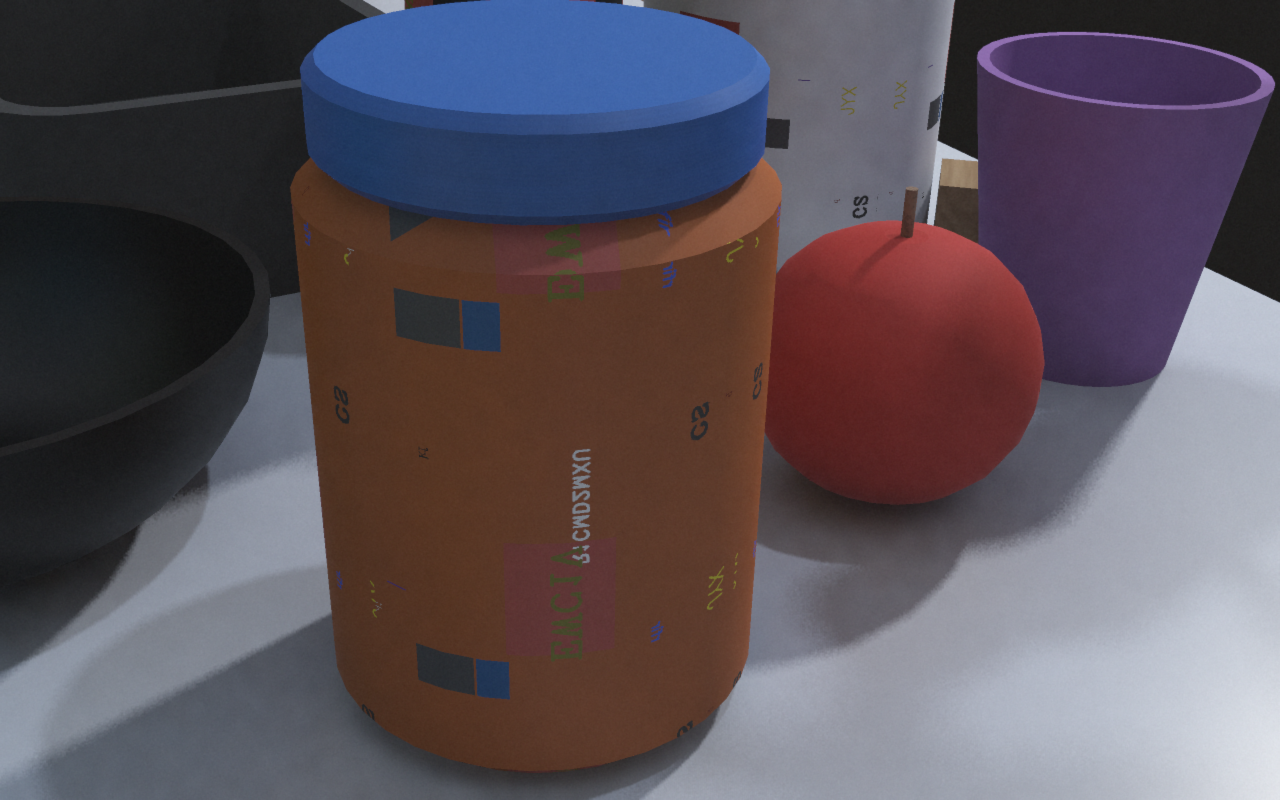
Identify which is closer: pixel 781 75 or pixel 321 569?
pixel 321 569

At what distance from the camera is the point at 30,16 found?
1.711 feet

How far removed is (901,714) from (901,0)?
20.9 centimetres

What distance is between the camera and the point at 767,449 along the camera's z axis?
1.089 feet

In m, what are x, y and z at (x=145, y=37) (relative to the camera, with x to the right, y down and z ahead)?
(-0.187, -0.137, 0.545)

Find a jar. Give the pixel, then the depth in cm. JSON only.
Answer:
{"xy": [538, 369], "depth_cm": 19.5}

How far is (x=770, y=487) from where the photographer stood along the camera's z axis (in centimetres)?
31.7

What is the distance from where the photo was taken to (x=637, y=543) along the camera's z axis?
0.212 meters

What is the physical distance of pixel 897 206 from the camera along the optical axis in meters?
0.415

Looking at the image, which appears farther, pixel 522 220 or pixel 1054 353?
pixel 1054 353

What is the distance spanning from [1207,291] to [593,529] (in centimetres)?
27.6

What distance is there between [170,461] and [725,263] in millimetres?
118

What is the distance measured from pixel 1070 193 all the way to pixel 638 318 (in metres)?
0.178

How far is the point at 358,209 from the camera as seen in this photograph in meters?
0.198

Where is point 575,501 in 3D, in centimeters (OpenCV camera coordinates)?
(-0.9, 1.4, 20.5)

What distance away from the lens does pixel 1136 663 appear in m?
0.266

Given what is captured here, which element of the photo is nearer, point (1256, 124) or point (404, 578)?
point (404, 578)

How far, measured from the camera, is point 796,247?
1.342ft
